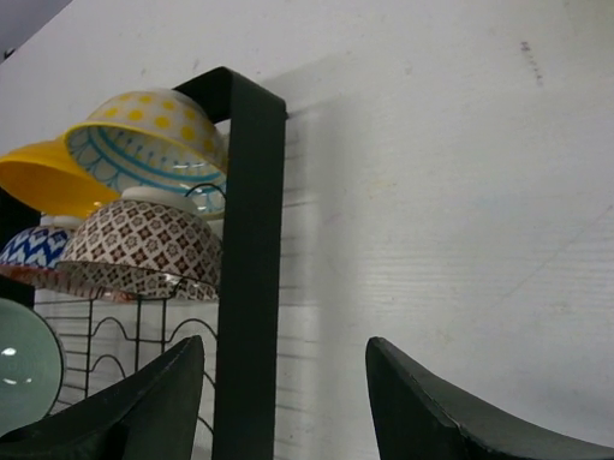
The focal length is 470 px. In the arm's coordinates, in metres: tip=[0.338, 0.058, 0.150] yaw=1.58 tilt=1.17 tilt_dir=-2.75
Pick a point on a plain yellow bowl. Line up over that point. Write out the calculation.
Plain yellow bowl: pixel (36, 174)
Where the gripper would land: (455, 354)
Offset right in the image ≈ -0.307 m
Offset up in the image ≈ 0.151 m
Image right, in the arm's axes = (cos(yaw), sin(yaw)) = (cos(1.58), sin(1.58)) = (-0.009, 1.000)
Image up, in the arm's axes = (-sin(yaw), cos(yaw)) = (-1.000, -0.009)
Move = offset right * image right + offset up * image up = -0.307 * (-0.009, 1.000) + 0.151 * (-1.000, -0.009) = (-0.148, -0.308) m
New position = tip + move = (0.338, 0.058) + (-0.148, -0.308) = (0.190, -0.250) m
Length of the move = sqrt((-0.148)^2 + (-0.308)^2) = 0.342 m
Already lined up (within 0.02 m)? 0.342 >= 0.02, so no
